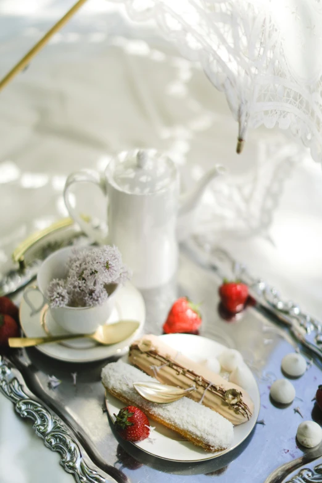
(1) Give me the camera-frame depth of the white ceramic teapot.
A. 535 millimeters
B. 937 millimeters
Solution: B. 937 millimeters
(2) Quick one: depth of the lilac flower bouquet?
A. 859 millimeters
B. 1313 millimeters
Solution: A. 859 millimeters
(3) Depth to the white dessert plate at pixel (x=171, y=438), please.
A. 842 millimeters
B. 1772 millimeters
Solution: A. 842 millimeters
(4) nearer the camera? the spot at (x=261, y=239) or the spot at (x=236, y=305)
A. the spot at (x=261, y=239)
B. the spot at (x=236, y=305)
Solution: B. the spot at (x=236, y=305)
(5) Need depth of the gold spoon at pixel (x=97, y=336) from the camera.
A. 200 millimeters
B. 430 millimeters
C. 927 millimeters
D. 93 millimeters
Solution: C. 927 millimeters
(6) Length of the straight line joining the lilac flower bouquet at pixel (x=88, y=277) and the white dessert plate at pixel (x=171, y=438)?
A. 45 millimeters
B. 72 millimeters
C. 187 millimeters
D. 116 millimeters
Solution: C. 187 millimeters
